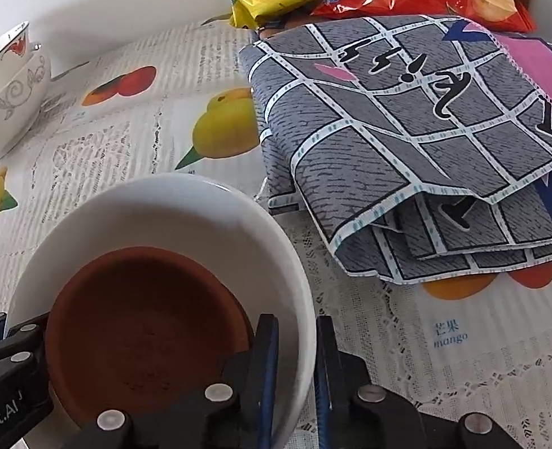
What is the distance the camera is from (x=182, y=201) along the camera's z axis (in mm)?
131

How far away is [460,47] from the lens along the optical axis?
0.594 ft

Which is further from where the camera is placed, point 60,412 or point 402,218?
point 402,218

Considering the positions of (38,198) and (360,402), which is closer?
(360,402)

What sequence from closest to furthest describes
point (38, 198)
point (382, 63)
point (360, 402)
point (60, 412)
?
point (360, 402) → point (60, 412) → point (382, 63) → point (38, 198)

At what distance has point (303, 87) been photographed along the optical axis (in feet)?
0.506

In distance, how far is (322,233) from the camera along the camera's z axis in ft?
0.376

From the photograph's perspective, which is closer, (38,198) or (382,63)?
(382,63)

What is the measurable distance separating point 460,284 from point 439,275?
0.026 metres

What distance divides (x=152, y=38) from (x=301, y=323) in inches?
16.13

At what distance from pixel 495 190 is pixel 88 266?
175 mm

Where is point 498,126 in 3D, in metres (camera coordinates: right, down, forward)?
(0.124, -0.057, 0.162)

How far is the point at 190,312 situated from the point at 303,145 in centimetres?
7.6

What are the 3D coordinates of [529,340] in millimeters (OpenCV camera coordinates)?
(118, 53, 124)

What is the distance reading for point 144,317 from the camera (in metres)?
0.121

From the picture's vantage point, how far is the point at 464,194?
12.0 cm

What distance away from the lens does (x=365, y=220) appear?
0.105m

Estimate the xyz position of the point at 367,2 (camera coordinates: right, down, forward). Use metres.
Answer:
(0.079, -0.201, 0.260)

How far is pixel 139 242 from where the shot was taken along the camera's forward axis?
141 millimetres

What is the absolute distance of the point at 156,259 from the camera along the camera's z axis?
11.7 centimetres

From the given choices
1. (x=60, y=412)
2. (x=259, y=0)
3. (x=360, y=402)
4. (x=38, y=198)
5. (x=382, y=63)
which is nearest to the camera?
(x=360, y=402)

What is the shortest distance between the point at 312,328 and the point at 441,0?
0.285 metres

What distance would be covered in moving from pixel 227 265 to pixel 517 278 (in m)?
0.139
